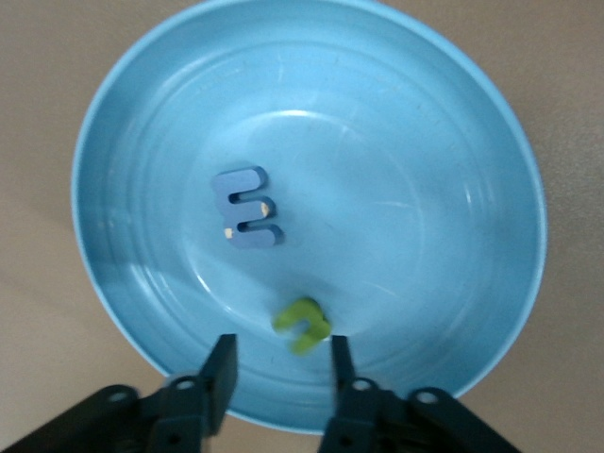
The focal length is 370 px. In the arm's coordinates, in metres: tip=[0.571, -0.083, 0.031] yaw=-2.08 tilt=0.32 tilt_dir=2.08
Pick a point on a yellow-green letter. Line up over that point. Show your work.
Yellow-green letter: pixel (315, 328)
Where the gripper would land: (294, 330)
Error right in the image ≈ 0.011 m
Error up in the image ≈ 0.004 m
Image right, in the arm's axes = (cos(yaw), sin(yaw)) = (cos(-2.08), sin(-2.08)) = (-0.487, -0.873)
Image up, in the arm's axes = (-sin(yaw), cos(yaw)) = (0.873, -0.487)
Move = error right * image right + error up * image up = 0.011 * (-0.487, -0.873) + 0.004 * (0.873, -0.487) = (-0.002, -0.012) m
New position = tip + move = (0.571, -0.083) + (-0.002, -0.012) = (0.569, -0.095) m
Length of the move = sqrt((-0.002)^2 + (-0.012)^2) = 0.012 m
Already lined up (within 0.02 m)? 0.012 < 0.02, so yes
